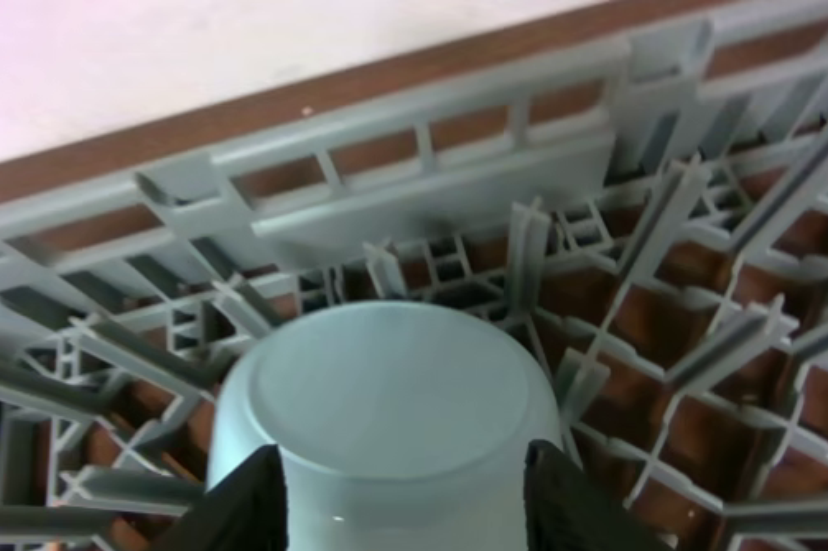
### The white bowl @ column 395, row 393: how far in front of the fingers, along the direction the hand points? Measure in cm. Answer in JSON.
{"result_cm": 5.0}

